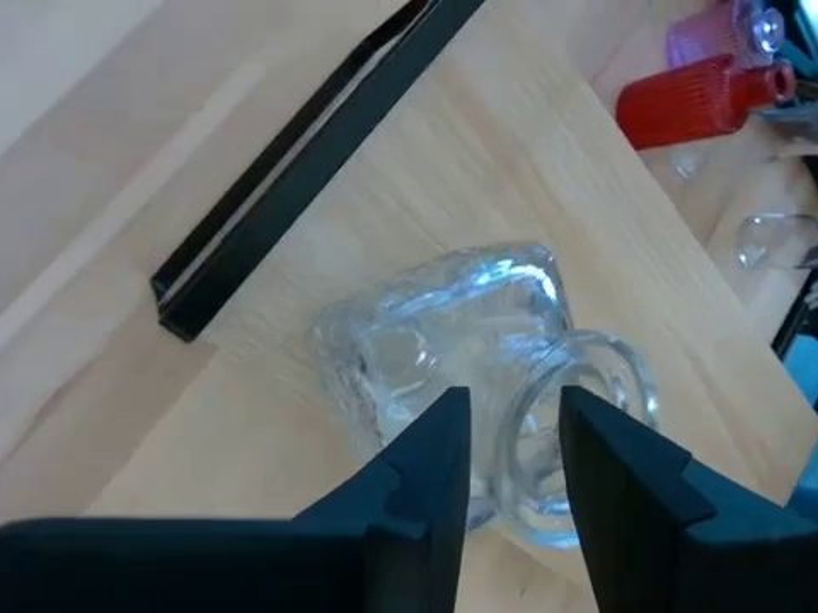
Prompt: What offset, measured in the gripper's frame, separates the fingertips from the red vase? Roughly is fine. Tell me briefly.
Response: It needs 16 centimetres right, 6 centimetres up and 34 centimetres forward.

